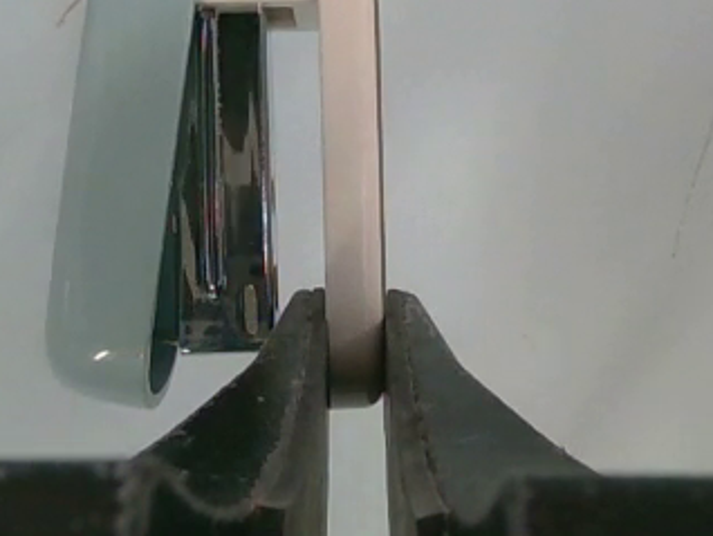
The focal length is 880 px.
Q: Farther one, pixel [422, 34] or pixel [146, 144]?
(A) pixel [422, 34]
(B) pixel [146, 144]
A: (A)
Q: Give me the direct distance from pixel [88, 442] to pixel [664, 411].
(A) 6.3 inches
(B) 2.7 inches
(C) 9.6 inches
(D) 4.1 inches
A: (A)
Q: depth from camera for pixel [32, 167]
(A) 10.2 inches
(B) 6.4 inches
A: (A)
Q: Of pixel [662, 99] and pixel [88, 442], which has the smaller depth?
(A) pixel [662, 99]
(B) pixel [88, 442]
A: (B)
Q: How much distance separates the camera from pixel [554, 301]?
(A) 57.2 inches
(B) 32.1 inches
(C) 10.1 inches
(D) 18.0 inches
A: (C)
